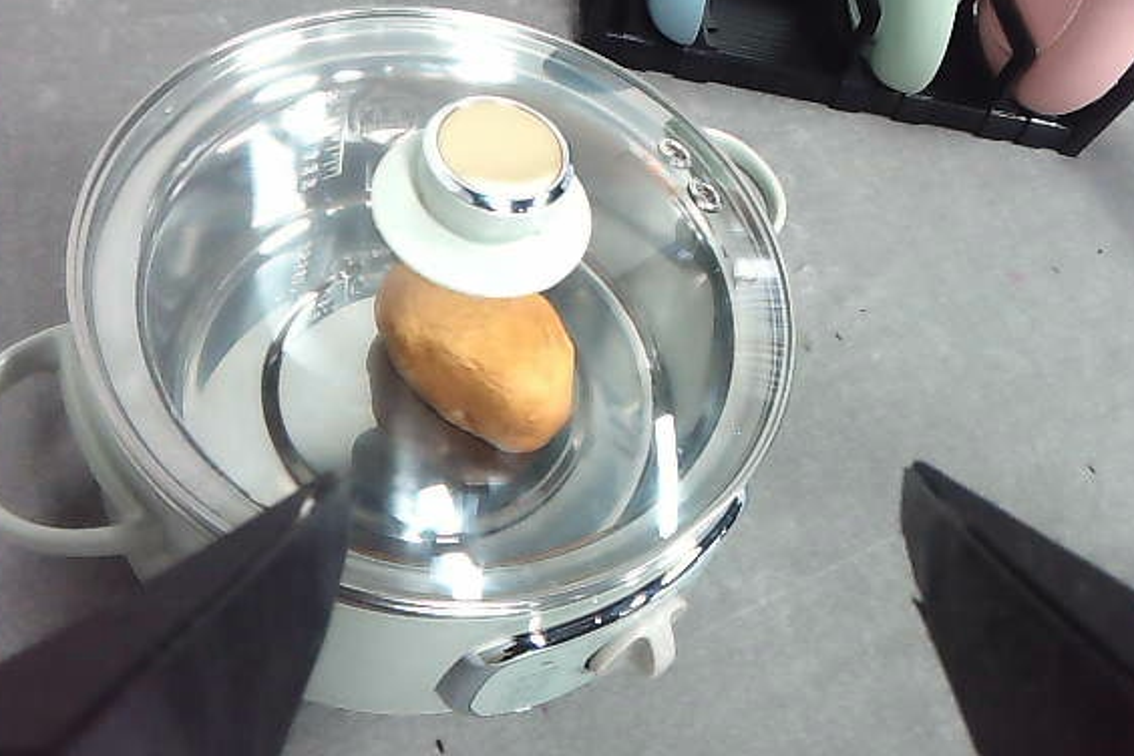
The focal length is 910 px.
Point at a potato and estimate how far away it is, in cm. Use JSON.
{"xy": [485, 358], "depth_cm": 34.3}
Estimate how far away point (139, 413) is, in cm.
25.8
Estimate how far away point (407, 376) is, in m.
0.371
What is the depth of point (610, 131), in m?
0.397
